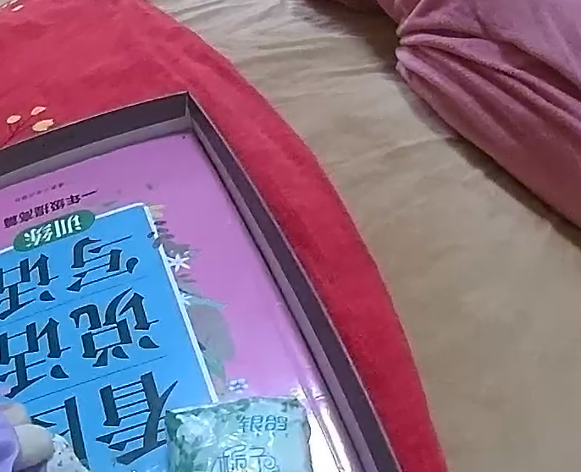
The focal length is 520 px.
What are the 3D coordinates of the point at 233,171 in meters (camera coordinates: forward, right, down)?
(0.290, -0.031, -0.037)

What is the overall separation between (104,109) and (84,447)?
276mm

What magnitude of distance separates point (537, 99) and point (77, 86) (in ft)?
1.17

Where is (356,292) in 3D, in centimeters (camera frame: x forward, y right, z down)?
(25.0, 3.2, 2.6)

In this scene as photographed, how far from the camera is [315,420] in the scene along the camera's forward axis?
21.0 cm

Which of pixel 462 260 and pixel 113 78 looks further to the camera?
pixel 113 78

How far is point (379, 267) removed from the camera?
277 millimetres

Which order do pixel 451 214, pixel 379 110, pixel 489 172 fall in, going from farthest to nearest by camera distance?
pixel 379 110 → pixel 489 172 → pixel 451 214

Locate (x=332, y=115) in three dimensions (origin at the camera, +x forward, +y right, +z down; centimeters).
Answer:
(38.2, 3.3, -9.1)

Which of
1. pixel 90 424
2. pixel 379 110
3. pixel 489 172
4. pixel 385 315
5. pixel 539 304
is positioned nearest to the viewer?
pixel 90 424

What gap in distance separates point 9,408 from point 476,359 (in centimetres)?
22.1

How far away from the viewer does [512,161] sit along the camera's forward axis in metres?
0.33

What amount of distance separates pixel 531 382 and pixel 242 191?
0.18 metres

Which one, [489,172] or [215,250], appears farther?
[489,172]

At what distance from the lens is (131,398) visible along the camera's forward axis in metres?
0.21

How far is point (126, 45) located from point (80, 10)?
0.466 feet

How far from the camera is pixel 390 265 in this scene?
0.28 metres

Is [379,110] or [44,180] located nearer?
[44,180]

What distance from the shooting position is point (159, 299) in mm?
251

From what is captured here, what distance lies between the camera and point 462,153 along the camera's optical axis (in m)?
0.35

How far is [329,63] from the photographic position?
0.45 meters

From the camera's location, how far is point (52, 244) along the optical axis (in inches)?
11.01

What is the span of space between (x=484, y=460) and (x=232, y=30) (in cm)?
45.6
